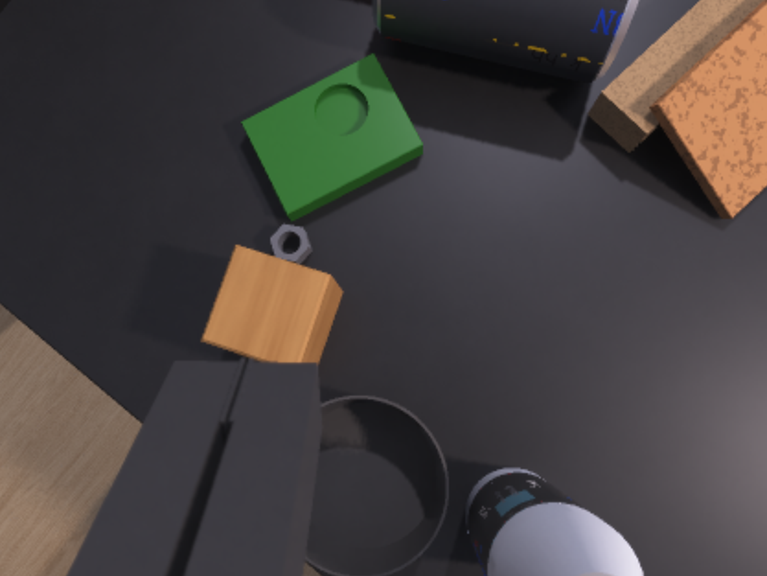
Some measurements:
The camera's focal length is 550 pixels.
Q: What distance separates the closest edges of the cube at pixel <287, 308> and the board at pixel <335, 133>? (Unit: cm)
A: 3
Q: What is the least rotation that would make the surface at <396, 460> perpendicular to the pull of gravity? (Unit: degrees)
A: 0
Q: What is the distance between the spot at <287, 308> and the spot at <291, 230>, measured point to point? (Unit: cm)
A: 6
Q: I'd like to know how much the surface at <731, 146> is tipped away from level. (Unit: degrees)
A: 22
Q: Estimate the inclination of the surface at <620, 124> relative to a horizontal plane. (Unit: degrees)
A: 89
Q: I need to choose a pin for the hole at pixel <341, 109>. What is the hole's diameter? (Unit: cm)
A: 3
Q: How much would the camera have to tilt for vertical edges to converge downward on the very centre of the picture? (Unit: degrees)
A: 11
